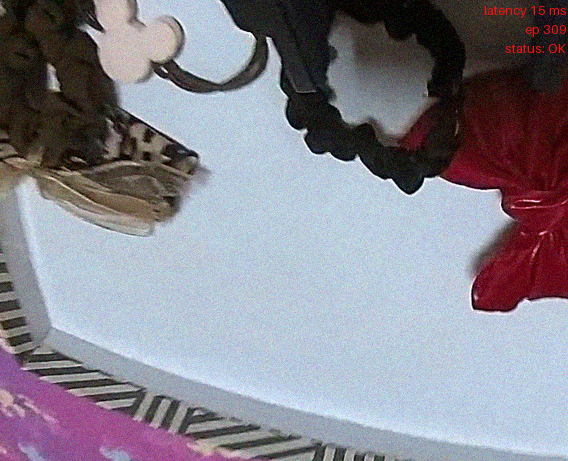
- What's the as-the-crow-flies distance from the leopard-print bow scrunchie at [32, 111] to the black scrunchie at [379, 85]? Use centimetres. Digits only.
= 13.9
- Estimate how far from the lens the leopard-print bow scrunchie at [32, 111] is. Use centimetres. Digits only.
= 19.8
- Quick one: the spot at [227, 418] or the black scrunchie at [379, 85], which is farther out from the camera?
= spot at [227, 418]
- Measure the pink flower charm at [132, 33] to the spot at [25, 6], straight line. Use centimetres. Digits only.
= 4.8
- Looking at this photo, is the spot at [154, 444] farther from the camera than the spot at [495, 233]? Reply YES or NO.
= YES
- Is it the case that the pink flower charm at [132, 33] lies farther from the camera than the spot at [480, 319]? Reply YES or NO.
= NO
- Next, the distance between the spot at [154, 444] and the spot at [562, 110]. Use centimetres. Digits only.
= 35.4
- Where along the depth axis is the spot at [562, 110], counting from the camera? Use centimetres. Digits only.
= 13.3
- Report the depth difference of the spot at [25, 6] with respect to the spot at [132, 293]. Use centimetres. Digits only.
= -9.2
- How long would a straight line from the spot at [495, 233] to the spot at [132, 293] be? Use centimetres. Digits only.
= 18.0
